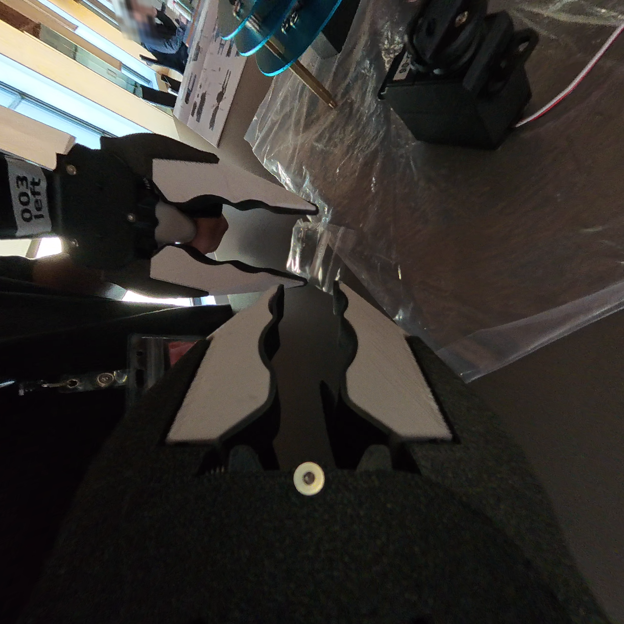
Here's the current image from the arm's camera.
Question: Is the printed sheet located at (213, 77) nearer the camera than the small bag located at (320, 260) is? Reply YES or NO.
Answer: NO.

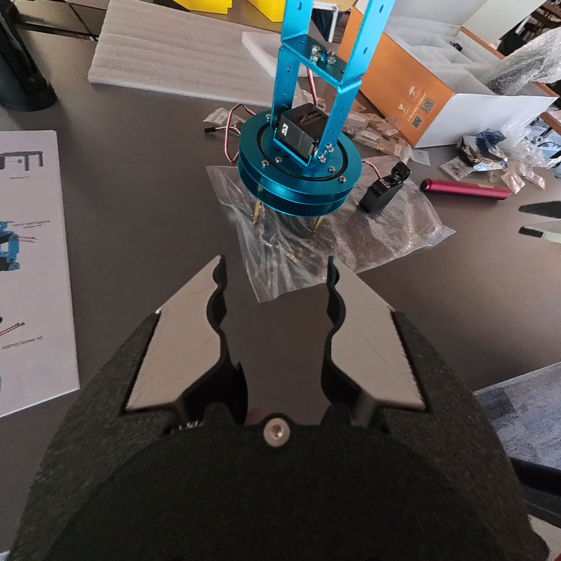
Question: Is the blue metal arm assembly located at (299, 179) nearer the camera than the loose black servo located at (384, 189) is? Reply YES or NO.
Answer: YES.

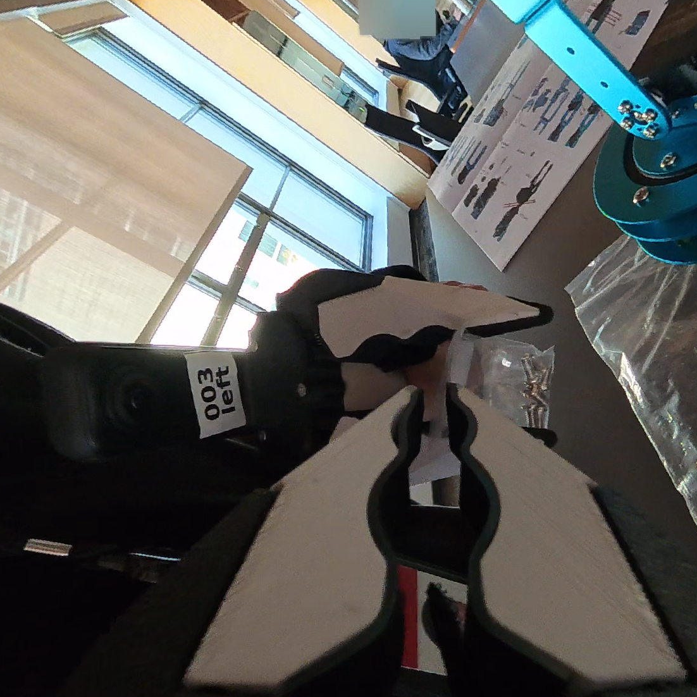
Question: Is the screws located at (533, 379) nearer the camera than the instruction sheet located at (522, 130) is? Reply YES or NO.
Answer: YES.

